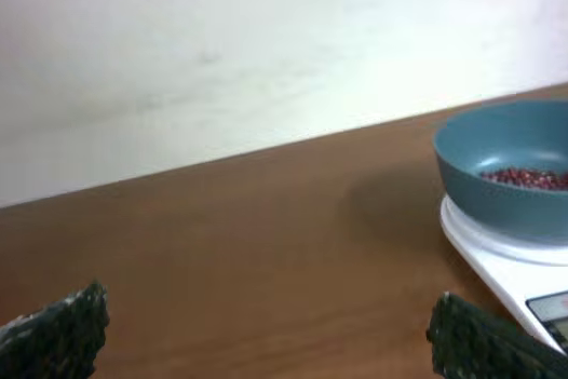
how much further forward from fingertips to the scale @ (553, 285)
130 mm

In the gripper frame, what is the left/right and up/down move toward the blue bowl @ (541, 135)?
Right: 268 mm, then down: 37 mm

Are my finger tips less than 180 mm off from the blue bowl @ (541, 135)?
Nope

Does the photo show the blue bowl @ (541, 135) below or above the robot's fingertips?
Above

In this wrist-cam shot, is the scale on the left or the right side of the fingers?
Right

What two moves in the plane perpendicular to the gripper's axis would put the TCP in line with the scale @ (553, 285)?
Right: 209 mm, then down: 110 mm

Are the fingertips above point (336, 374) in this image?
Yep

